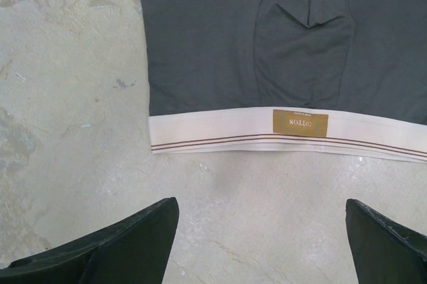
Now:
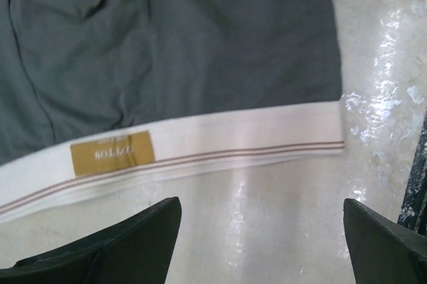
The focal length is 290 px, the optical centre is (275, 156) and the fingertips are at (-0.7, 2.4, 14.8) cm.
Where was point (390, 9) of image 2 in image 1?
out of view
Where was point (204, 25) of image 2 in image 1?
[385, 59]
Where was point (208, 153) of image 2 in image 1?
[362, 142]
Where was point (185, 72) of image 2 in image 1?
[363, 83]
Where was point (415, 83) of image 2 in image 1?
out of view
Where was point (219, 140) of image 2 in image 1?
[372, 135]
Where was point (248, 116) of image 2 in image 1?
[396, 124]
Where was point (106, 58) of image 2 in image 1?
[312, 58]
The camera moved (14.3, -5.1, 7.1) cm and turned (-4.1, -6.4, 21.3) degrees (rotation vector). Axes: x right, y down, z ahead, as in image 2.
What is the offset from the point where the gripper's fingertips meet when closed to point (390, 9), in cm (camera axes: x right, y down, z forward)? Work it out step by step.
Match in image 1: out of view, so can't triangulate
Depth ≈ 19.6 cm
Right of the camera = (x - centre x) × depth / focal length = (390 - 275) × 19.6 / 290 = 7.8 cm
Down from the camera = (y - centre y) × depth / focal length = (9 - 156) × 19.6 / 290 = -9.9 cm
Offset = (right, down, depth) - fingertips = (7.8, -9.9, 19.6) - (-0.7, 2.4, 14.8) = (8.5, -12.3, 4.8) cm
Would closing now pinch that exact spot? no
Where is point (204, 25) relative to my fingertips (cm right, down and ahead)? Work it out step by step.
Match in image 1: (385, 59)
Lens distortion: small
Corrected for the turn = (385, 59) rotated by (4.1, 6.4, -21.3) degrees = (376, -12)
Parallax in x = 376 - 204 = 172 px
Pixels from centre = 376 - 275 = 101 px
Depth = (focal length × move right - pixels from centre × move ahead) / parallax = (290 × 14.3 - 101 × 7.1) / 172 = (4147 - 717.1) / 172 = 3429.9 / 172 = 19.9 cm
Right of the camera = (x - centre x) × depth / focal length = (204 - 275) × 19.9 / 290 = -4.9 cm
Down from the camera = (y - centre y) × depth / focal length = (25 - 156) × 19.9 / 290 = -9.0 cm
Offset = (right, down, depth) - fingertips = (-4.9, -9.0, 19.9) - (-0.7, 2.4, 14.8) = (-4.2, -11.4, 5.1) cm
Would closing now pinch that exact spot? no
